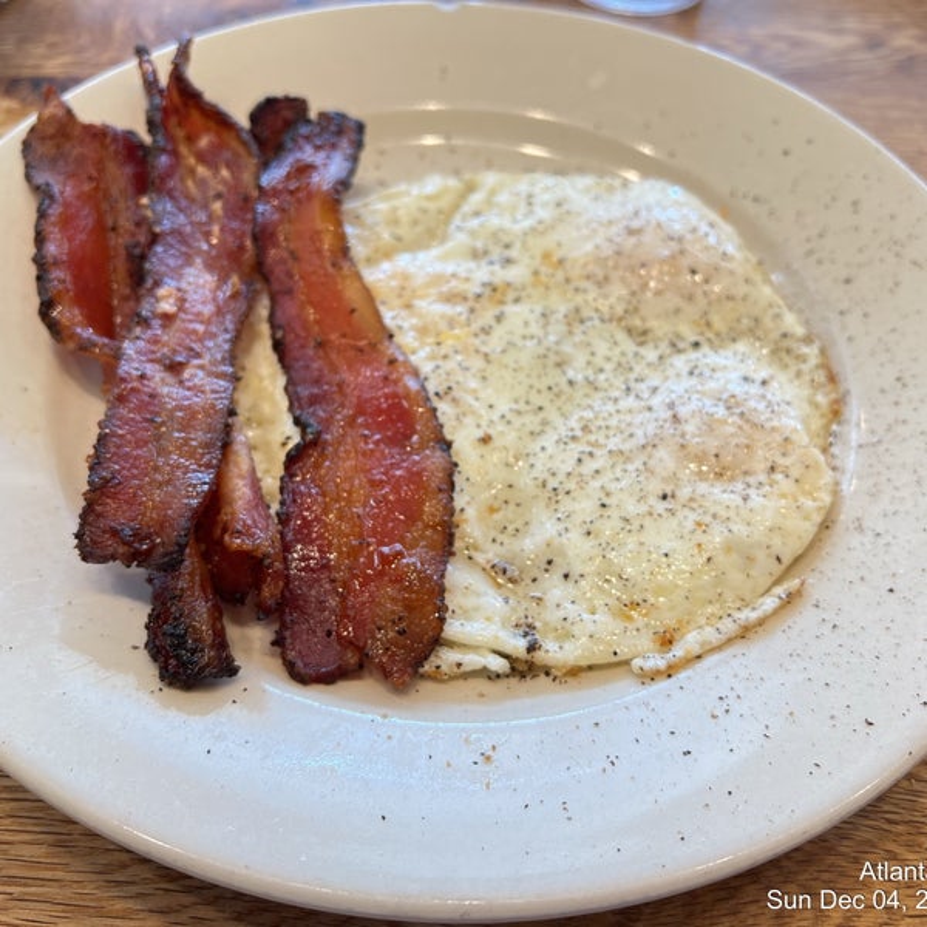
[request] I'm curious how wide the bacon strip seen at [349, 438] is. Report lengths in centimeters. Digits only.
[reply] 4
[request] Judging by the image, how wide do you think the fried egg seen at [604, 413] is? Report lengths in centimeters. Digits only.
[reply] 13
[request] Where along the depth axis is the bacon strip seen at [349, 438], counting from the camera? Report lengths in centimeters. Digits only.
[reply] 31
